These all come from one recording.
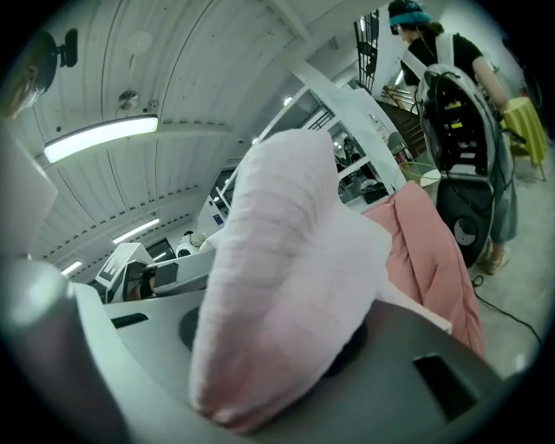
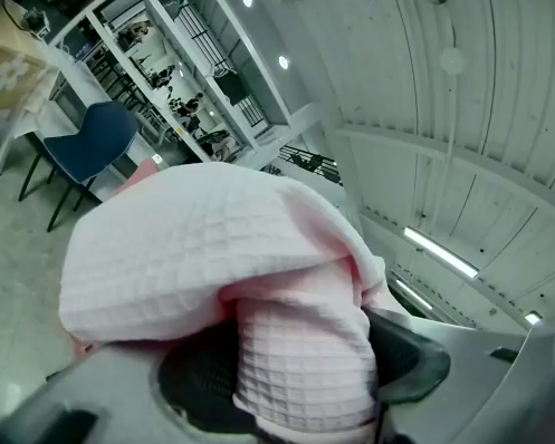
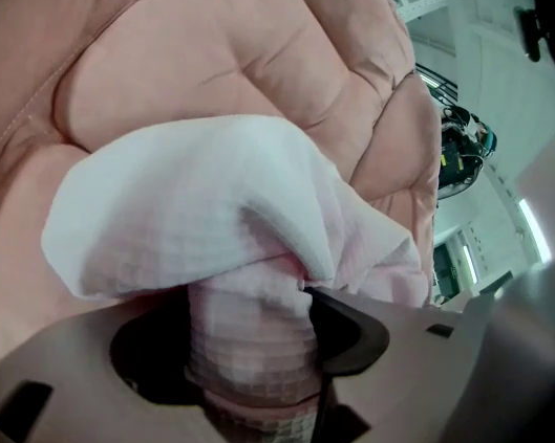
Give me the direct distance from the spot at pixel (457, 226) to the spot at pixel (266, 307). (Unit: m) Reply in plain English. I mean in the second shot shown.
roughly 2.74 m
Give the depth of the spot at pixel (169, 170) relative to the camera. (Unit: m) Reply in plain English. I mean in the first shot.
Looks like 1.93 m.
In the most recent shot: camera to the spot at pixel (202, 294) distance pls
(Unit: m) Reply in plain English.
Roughly 0.06 m.
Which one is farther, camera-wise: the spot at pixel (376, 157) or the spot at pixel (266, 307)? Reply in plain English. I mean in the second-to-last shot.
The spot at pixel (376, 157) is the farther one.
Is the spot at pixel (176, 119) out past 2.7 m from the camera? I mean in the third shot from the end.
Nope
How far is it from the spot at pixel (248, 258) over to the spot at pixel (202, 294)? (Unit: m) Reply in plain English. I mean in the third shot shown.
It comes to 0.03 m.
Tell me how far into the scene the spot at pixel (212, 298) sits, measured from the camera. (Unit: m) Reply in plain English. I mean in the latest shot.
Close to 0.06 m.
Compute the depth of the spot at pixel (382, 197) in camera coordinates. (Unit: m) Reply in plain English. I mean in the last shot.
Roughly 0.25 m from the viewpoint.
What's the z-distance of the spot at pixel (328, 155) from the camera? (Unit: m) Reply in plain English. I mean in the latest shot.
Maybe 0.20 m.
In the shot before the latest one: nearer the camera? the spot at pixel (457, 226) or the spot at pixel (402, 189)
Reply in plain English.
Should be the spot at pixel (457, 226).
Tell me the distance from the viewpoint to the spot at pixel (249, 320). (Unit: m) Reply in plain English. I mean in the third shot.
0.06 m from the camera.
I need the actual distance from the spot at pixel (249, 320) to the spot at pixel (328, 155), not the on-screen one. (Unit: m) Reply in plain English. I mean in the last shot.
It's about 0.21 m.
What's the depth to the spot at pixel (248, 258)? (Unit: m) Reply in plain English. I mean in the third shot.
Approximately 0.07 m.
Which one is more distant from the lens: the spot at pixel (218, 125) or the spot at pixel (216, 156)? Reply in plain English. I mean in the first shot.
The spot at pixel (216, 156) lies farther out.
